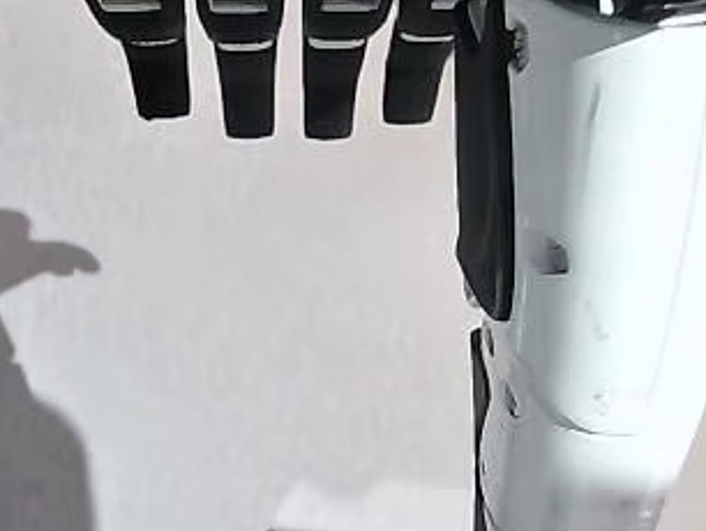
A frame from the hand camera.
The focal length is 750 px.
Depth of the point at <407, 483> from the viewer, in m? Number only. 0.66
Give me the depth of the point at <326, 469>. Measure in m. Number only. 0.62
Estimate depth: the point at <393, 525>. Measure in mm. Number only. 646
